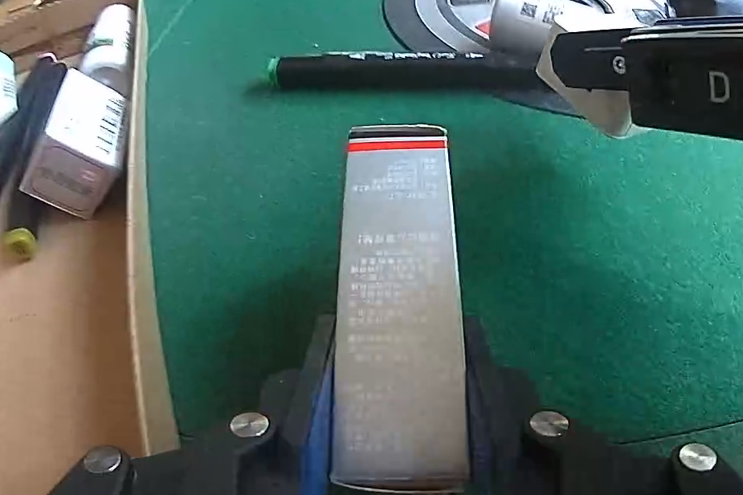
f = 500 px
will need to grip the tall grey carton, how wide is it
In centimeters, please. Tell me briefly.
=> The tall grey carton is roughly 2.7 cm across.
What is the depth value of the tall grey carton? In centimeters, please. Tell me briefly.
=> The tall grey carton appears at a camera distance of 10.5 cm.
